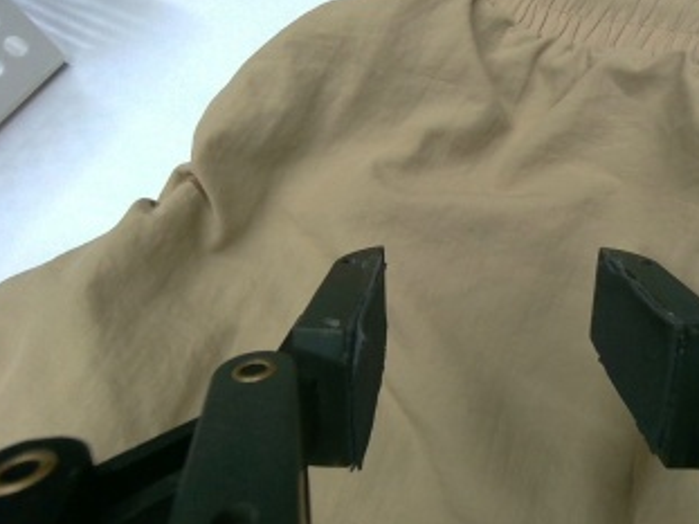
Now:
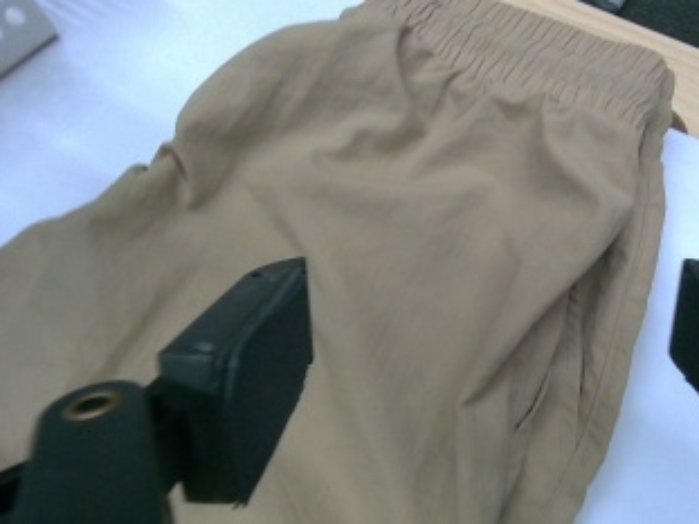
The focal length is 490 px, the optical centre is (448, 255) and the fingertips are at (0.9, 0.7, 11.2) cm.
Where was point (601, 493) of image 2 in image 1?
out of view
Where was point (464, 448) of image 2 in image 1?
out of view
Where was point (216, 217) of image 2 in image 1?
[253, 259]
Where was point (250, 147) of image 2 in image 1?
[289, 164]
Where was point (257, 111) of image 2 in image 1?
[297, 115]
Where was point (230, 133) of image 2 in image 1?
[264, 147]
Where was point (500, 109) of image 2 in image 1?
[616, 82]
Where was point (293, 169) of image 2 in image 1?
[349, 189]
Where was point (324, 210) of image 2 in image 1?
[397, 240]
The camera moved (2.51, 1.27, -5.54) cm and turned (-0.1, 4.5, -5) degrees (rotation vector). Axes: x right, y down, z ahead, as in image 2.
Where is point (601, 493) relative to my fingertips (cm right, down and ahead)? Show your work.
Match in image 1: out of view, so can't triangulate
Depth by eye ≈ 19.7 cm
Right of the camera = (x - centre x) × depth / focal length = (601 - 448) × 19.7 / 490 = 6.2 cm
Down from the camera = (y - centre y) × depth / focal length = (493 - 255) × 19.7 / 490 = 9.6 cm
From the fingertips = (right, down, depth) - fingertips = (6.2, 9.6, 19.7) - (0.9, 0.7, 11.2) = (5.3, 8.9, 8.5) cm
Would the fingertips close on that exact spot? no
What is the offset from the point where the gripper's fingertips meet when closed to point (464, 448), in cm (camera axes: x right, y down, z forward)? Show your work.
Match in image 1: out of view, so can't triangulate
Depth by eye ≈ 16.9 cm
Right of the camera = (x - centre x) × depth / focal length = (464 - 448) × 16.9 / 490 = 0.6 cm
Down from the camera = (y - centre y) × depth / focal length = (448 - 255) × 16.9 / 490 = 6.7 cm
From the fingertips = (right, down, depth) - fingertips = (0.6, 6.7, 16.9) - (0.9, 0.7, 11.2) = (-0.3, 6.0, 5.7) cm
Would the fingertips close on that exact spot? no
